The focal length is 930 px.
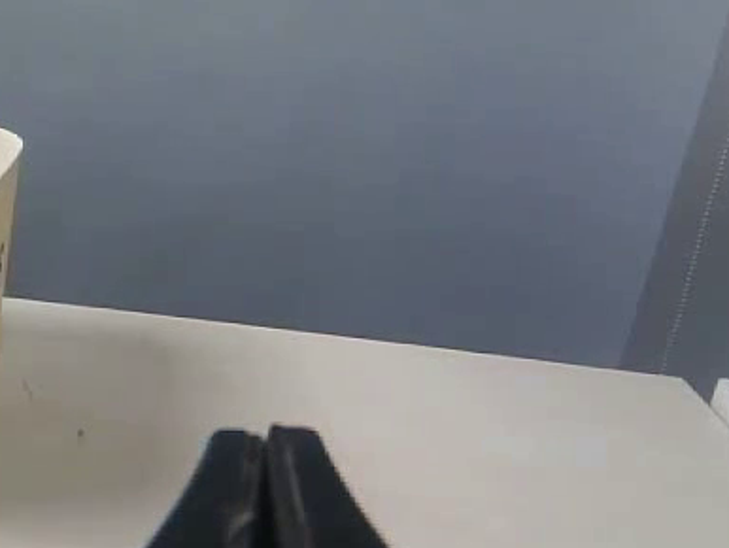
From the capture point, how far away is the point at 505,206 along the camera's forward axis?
3.053 ft

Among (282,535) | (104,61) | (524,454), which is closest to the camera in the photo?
(282,535)

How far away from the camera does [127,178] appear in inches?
34.72

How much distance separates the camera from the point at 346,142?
89.0 centimetres

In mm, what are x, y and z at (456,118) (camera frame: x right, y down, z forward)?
(86, -148, 893)

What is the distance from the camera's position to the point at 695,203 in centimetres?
95.0

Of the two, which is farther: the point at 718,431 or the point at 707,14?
the point at 707,14

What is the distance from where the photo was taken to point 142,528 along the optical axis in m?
0.46

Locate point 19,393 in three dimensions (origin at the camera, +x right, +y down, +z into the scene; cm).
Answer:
(-20.8, 7.3, 55.0)

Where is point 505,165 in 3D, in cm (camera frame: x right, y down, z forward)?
(13.5, -10.5, 91.5)

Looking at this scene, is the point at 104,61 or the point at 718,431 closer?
the point at 718,431

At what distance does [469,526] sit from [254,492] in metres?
0.43

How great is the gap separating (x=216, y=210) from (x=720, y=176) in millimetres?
488

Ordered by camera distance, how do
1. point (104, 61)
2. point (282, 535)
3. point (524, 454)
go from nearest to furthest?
point (282, 535) → point (524, 454) → point (104, 61)

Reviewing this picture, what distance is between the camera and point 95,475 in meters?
0.49

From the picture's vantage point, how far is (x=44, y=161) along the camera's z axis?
0.87 metres

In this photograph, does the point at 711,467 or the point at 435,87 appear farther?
the point at 435,87

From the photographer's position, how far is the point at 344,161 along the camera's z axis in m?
0.90

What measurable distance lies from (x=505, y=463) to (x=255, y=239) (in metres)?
0.42

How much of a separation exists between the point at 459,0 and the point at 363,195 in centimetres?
20.1

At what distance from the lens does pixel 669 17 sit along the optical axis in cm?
88.1

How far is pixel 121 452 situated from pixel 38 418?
5.8cm

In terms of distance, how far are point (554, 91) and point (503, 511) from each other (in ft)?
1.59
